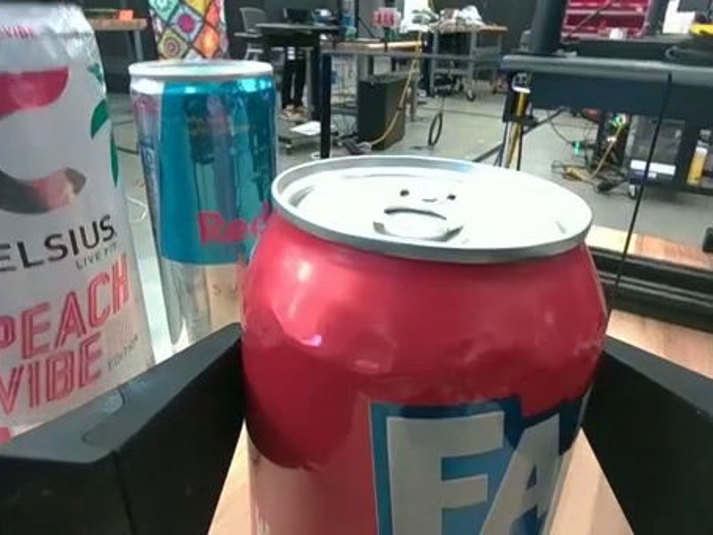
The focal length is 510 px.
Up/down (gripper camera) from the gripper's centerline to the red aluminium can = Up
